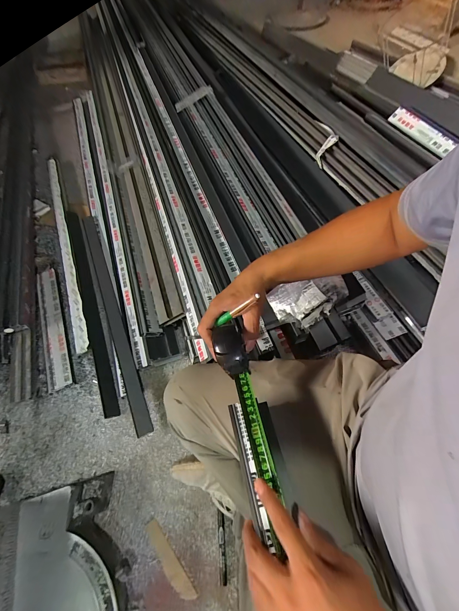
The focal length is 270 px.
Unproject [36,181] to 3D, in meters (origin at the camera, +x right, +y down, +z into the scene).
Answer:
(-0.933, -0.600, 1.315)

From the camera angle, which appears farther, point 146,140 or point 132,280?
point 146,140

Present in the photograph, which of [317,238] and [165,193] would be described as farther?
[165,193]

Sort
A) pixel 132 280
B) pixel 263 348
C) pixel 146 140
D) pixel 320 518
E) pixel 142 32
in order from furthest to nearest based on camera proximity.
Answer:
pixel 142 32, pixel 146 140, pixel 132 280, pixel 263 348, pixel 320 518

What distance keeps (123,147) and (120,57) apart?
1089 millimetres

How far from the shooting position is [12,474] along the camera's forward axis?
0.665m

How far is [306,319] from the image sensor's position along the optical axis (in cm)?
64.9

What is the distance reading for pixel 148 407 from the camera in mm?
727

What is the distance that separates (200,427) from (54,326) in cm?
63.5

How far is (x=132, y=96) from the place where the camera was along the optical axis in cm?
140.2

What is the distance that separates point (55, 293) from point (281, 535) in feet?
3.091

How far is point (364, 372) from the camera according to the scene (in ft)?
1.297

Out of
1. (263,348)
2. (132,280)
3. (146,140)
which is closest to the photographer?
(263,348)

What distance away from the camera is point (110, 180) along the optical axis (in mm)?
1155

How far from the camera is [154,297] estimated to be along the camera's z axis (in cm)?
81.1

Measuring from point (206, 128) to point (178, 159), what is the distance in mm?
185

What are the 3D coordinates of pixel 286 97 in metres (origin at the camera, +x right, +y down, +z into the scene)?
(0.257, -0.939, 1.227)

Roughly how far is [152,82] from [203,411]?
1713 millimetres

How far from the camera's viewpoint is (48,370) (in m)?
0.776

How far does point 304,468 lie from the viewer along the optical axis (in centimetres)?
37.7

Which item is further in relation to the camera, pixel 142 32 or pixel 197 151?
pixel 142 32

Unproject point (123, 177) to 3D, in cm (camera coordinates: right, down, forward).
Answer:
(-43.5, -52.7, 111.6)

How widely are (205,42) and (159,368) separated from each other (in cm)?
206.7
